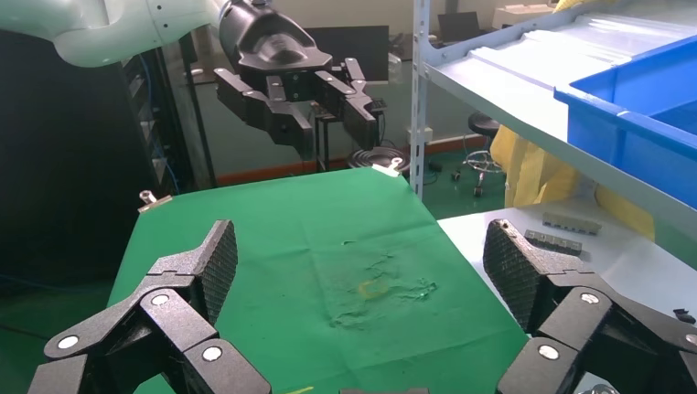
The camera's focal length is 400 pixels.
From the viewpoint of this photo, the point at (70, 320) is 68.7 inches away.
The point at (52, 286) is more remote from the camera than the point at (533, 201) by 32.8 inches.
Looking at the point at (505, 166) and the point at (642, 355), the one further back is the point at (505, 166).
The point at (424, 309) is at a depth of 23.1 inches.
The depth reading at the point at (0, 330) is 66.8 inches.
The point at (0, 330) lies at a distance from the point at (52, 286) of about 10.1 inches.
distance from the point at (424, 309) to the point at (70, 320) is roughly 72.3 inches
